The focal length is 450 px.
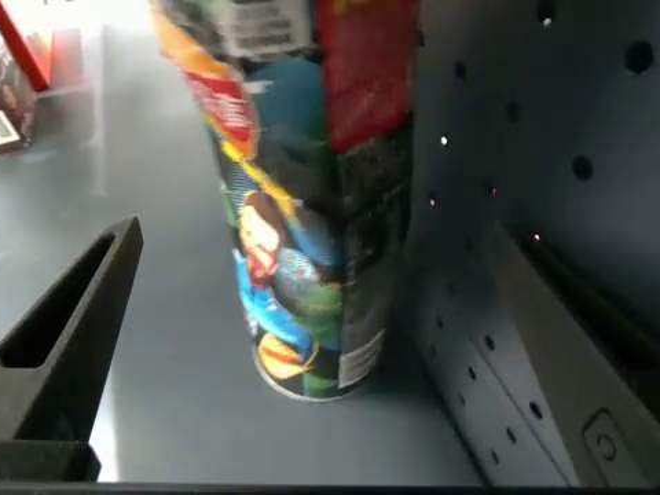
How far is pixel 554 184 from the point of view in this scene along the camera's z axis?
112 millimetres

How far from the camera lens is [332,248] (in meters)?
0.131

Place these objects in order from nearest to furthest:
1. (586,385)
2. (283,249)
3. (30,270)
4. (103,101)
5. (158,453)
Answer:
1. (586,385)
2. (283,249)
3. (158,453)
4. (30,270)
5. (103,101)

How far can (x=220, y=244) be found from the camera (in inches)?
11.78

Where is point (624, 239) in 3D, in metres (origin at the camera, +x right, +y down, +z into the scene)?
(0.059, -0.002, 0.096)

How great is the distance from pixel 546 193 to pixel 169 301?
0.222 meters

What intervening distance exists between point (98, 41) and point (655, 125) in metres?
0.573

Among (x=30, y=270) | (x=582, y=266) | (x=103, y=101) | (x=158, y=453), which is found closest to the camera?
(x=582, y=266)

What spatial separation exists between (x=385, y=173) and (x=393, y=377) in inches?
5.83

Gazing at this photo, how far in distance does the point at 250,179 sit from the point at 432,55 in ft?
0.244

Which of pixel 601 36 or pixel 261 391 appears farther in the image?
pixel 261 391

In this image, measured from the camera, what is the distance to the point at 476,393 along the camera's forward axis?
0.182 meters

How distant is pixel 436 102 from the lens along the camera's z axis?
15.0 cm

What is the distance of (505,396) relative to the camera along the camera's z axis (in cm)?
16.1

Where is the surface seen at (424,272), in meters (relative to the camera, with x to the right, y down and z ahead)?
(0.040, 0.011, 0.200)

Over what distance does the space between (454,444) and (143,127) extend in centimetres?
34.7

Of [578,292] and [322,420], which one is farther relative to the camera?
[322,420]

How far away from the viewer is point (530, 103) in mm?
112

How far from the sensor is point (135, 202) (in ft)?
1.066

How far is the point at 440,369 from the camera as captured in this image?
8.31 inches

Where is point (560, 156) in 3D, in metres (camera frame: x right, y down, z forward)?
(0.052, -0.021, 0.108)

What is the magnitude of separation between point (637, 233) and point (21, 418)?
0.374 feet

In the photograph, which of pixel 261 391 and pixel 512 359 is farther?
pixel 261 391
